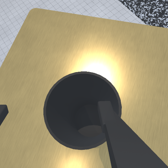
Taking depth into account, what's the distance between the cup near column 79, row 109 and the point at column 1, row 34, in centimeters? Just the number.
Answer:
26.3
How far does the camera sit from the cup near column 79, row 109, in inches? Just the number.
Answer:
11.3
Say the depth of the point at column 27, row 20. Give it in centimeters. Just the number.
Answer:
38.2
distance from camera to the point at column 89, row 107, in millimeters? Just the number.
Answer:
286
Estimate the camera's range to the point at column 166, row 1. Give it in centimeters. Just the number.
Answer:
116.5
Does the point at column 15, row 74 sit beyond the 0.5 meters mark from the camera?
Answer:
No.
